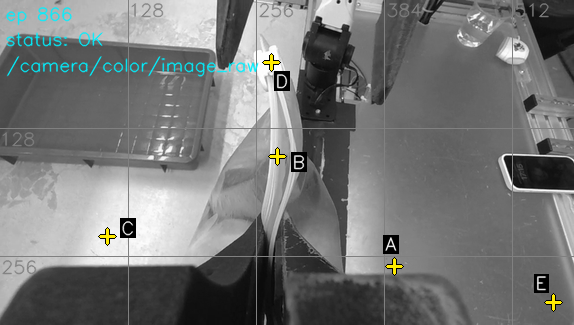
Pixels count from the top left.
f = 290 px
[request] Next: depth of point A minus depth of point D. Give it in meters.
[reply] 0.357
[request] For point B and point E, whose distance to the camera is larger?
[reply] point E
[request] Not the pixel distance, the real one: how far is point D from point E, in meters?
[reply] 0.616
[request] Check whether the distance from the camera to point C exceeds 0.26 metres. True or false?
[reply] true
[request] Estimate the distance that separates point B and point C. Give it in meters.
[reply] 0.455
